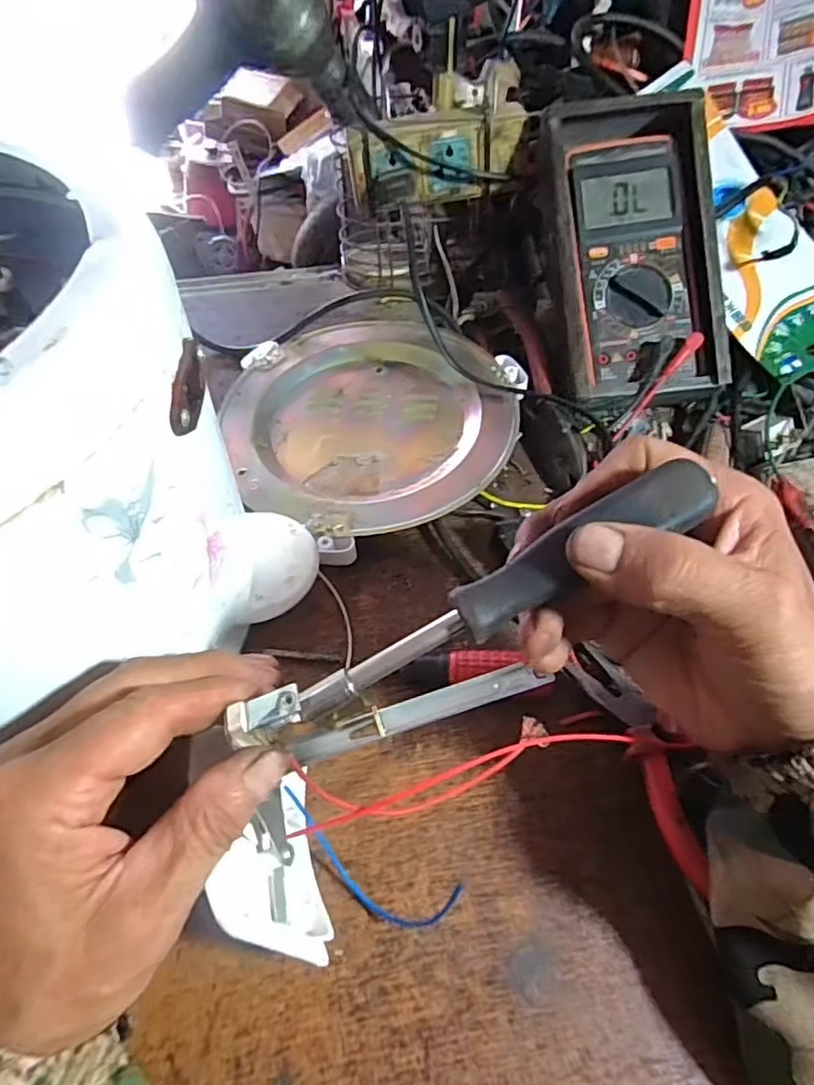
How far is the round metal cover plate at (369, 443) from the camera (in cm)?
44.4
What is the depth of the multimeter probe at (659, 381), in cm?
41.6
